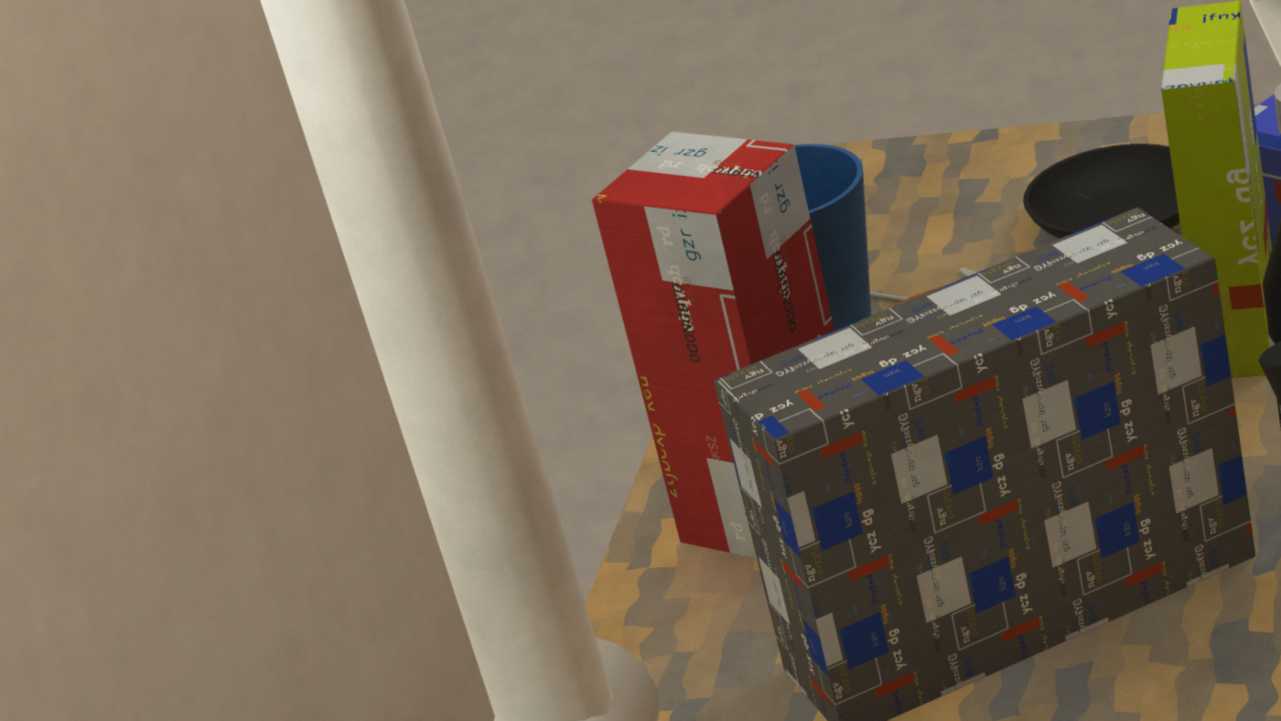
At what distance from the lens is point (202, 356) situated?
1626 mm

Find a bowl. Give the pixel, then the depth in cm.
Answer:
[1103, 188], 163.2 cm

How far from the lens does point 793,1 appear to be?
4191 mm

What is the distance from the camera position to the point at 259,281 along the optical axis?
1.71 metres

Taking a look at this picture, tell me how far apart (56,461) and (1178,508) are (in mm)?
577

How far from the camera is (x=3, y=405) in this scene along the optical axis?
141.3 centimetres

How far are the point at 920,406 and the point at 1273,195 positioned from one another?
0.40m

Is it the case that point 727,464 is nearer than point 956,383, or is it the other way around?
point 956,383

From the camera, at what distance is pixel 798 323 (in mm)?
1352

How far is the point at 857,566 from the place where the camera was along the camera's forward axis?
1.22 metres

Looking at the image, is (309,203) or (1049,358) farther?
(309,203)

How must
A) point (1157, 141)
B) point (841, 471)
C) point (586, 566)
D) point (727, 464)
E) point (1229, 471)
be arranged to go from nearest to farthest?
point (841, 471) → point (1229, 471) → point (727, 464) → point (1157, 141) → point (586, 566)

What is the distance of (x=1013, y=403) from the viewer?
1218 mm

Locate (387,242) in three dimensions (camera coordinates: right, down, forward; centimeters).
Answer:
(-8.5, -3.9, 94.4)

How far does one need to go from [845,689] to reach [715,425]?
0.17 meters

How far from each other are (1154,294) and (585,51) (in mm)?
3025

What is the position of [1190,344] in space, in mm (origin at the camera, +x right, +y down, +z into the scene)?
(243, -7, 1242)

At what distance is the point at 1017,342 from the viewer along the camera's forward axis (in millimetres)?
1206
